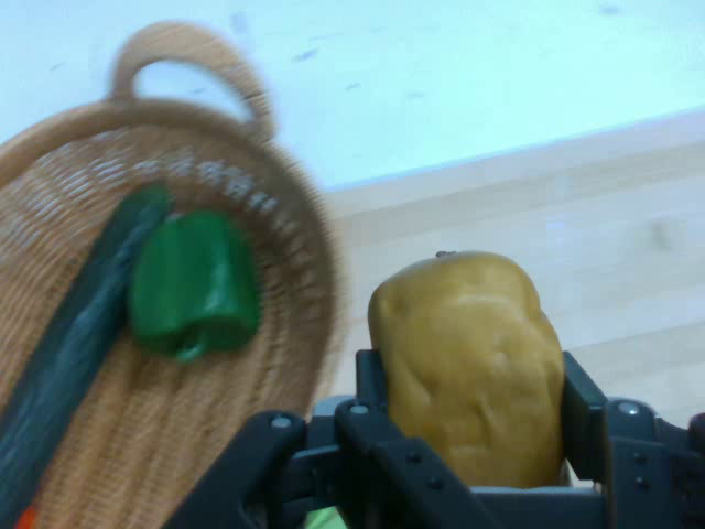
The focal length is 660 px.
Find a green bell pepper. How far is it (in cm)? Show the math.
Pixel: (194, 285)
Endpoints: (174, 215), (205, 353)
Size in pixels = √((205 − 174)² + (353 − 215)²) = 141 px
Physical size ≈ 8.5 cm
Depth = focal length × physical size / size in pixels = 660 × 8.5 / 141 = 39.8 cm
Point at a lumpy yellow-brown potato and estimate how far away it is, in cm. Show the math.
Pixel: (468, 364)
Endpoints: (387, 383), (563, 361)
Size in pixels = √((563 − 387)² + (383 − 361)²) = 177 px
Physical size ≈ 4.2 cm
Depth = focal length × physical size / size in pixels = 660 × 4.2 / 177 = 15.7 cm
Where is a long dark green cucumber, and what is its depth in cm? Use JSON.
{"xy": [66, 353], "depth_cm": 36.8}
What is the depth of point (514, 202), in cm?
45.1
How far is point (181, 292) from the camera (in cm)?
37.2
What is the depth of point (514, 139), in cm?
46.4
